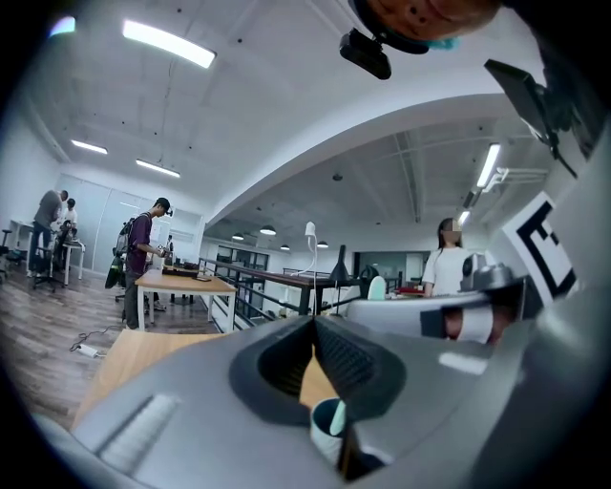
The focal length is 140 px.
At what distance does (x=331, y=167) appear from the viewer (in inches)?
116.04

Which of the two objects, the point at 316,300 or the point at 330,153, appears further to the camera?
the point at 330,153

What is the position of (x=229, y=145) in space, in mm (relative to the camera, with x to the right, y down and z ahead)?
(-1724, -2139, 2547)

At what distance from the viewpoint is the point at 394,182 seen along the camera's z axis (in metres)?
3.10

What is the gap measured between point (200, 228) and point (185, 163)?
189.8 cm

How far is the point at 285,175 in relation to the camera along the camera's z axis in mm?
1558

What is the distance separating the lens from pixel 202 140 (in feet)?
7.65

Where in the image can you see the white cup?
(326,435)

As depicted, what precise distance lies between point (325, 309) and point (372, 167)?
303.5cm

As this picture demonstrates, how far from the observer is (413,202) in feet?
12.25

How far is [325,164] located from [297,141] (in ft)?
5.56

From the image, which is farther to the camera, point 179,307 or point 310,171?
point 310,171

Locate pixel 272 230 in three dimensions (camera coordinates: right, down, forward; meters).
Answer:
(-1.103, -0.400, 4.284)

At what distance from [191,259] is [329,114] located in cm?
455.6

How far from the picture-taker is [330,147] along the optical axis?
1105mm

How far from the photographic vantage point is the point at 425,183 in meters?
2.89

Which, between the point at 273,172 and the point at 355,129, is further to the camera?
the point at 273,172

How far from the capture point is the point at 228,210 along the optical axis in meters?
2.77
